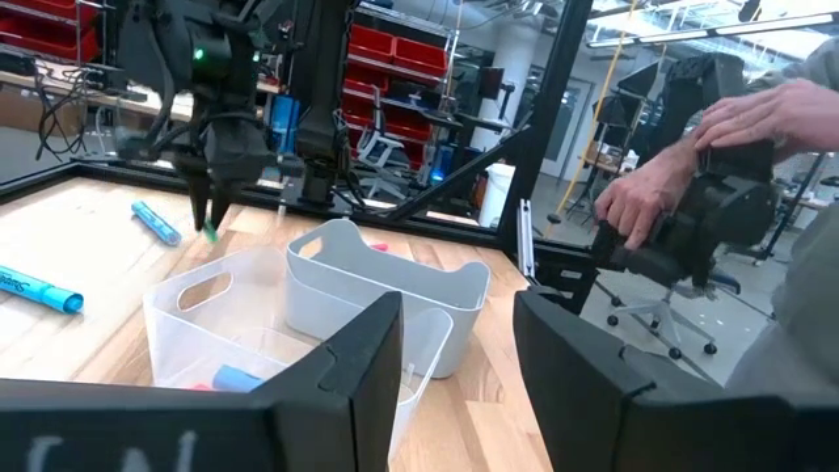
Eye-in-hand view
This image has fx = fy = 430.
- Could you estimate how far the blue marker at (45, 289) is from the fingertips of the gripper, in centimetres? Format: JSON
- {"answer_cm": 42.0}
